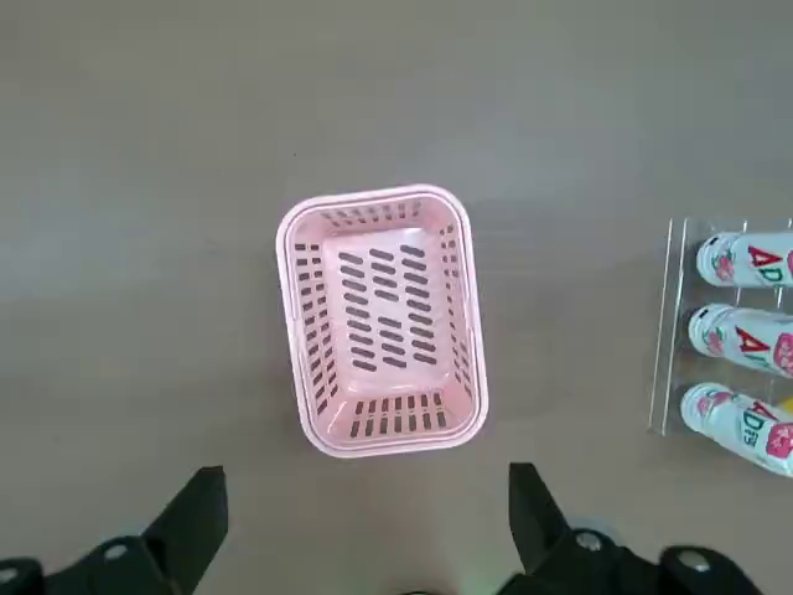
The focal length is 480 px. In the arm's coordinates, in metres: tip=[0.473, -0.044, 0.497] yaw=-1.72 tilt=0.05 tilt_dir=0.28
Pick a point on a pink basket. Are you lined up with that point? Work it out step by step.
Pink basket: at (383, 448)
Where the gripper would land: (400, 314)
Error right in the picture ≈ -0.016 m
Error up in the picture ≈ -0.127 m
Picture right, in the arm's axes = (cos(yaw), sin(yaw)) = (cos(-1.72), sin(-1.72)) = (-0.149, -0.989)
Picture up, in the arm's axes = (-sin(yaw), cos(yaw)) = (0.989, -0.149)
Move = error right × picture right + error up × picture up = -0.016 × (-0.149, -0.989) + (-0.127) × (0.989, -0.149) = (-0.123, 0.035) m
New position = tip + move = (0.473, -0.044) + (-0.123, 0.035) = (0.350, -0.009) m
Length of the move = √((-0.123)² + 0.035²) = 0.128 m
Lined up (within 0.02 m)? 0.128 ≥ 0.02, so no
